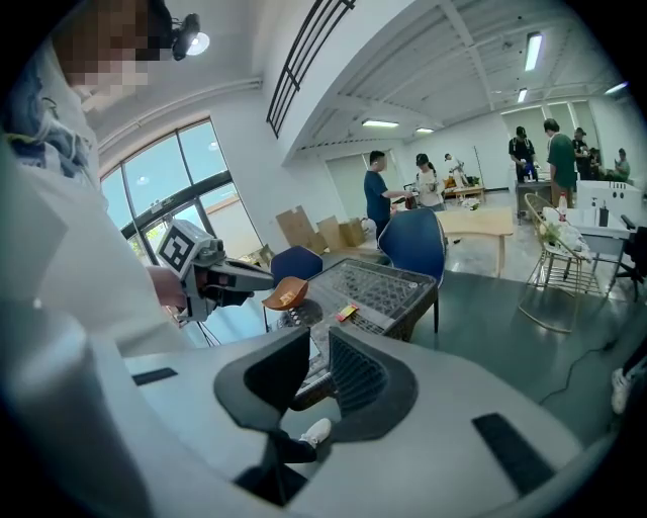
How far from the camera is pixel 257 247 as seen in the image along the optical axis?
145.99 inches

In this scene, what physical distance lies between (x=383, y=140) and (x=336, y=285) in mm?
6416

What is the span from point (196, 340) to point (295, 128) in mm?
4208

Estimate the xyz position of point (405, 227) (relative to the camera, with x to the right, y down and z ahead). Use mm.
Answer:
(518, -173, 865)

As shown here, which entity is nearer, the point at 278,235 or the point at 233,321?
the point at 233,321

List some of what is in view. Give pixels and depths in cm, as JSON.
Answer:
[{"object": "bowl", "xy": [285, 294], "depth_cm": 74.3}, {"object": "packet", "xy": [348, 314], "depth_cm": 51.3}]

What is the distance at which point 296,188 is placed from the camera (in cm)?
370.8

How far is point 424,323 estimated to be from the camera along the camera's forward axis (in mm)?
1020

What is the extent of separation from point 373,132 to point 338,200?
2427 millimetres

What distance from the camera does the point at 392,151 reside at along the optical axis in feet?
16.43

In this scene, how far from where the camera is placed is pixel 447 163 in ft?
13.21

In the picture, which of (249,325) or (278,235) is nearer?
(249,325)

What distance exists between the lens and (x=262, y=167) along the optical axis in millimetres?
3293

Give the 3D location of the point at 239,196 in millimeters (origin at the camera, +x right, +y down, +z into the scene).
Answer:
(-2027, -1432, 3348)

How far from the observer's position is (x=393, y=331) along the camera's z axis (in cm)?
38.7

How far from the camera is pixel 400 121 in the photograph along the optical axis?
125.28 inches

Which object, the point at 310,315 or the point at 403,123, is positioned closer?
the point at 310,315

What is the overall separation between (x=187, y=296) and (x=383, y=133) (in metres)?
5.92
